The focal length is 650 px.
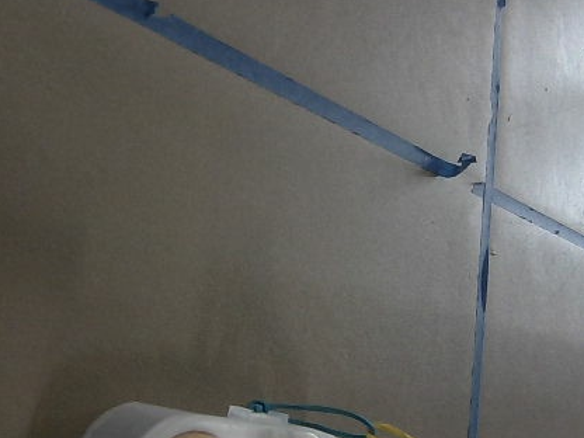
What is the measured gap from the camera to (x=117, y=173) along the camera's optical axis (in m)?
0.222

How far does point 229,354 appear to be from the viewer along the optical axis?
0.257m

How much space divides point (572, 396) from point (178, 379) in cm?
38.5

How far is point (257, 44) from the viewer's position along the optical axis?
27.4cm

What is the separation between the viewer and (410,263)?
1.162 feet

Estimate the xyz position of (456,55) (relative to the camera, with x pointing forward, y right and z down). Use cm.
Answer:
(40.0, 10.1, -10.0)

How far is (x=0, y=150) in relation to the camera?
192 millimetres

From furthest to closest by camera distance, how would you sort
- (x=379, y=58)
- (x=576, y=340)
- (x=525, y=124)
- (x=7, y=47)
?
(x=576, y=340)
(x=525, y=124)
(x=379, y=58)
(x=7, y=47)

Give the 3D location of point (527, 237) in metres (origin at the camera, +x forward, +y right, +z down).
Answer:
(0.464, 0.164, 0.013)

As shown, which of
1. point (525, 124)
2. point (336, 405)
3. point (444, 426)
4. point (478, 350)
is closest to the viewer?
point (336, 405)

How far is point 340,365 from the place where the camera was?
308 mm

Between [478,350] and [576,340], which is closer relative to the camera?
[478,350]

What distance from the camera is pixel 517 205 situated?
0.453 m

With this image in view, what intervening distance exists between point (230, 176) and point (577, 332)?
381mm

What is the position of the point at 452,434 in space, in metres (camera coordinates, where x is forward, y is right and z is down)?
(0.379, 0.091, 0.122)

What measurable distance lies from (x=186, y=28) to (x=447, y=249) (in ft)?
0.687

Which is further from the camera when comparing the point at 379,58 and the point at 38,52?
the point at 379,58

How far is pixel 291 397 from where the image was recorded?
28.2cm

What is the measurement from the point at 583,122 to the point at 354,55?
0.313 m

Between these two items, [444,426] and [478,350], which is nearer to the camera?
[444,426]

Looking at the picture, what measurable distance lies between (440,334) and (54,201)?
24.2 cm

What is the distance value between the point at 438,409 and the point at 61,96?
10.55 inches

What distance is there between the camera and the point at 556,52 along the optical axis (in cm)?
51.8
